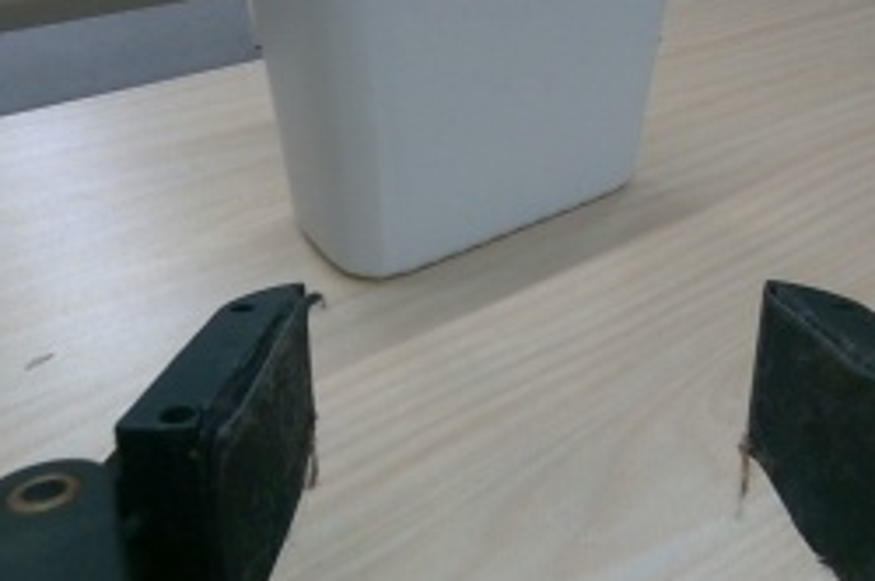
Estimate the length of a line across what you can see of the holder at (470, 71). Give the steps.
Real size ≈ 14.3 cm
Opposite edges: (274, 96), (663, 9)
Size in pixels = sqrt((663 - 274)^2 + (96 - 9)^2) = 399 px
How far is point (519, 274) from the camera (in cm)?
28.4
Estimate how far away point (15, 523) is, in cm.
6.2
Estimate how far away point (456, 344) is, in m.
0.253
